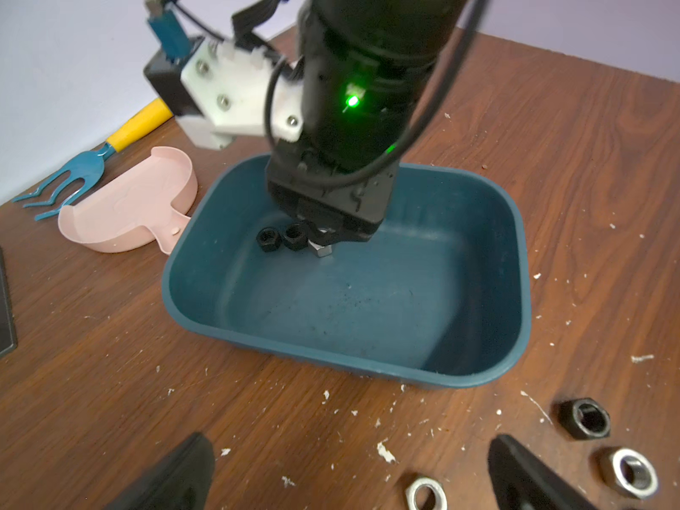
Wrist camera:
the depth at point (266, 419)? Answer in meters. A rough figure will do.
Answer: 0.21 m
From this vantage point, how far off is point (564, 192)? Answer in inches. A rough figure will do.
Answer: 12 in
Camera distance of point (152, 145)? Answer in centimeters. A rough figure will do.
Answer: 41 cm
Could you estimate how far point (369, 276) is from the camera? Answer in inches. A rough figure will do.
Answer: 10 in
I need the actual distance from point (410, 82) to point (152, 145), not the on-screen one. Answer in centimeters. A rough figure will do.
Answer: 42 cm
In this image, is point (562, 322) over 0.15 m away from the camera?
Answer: Yep
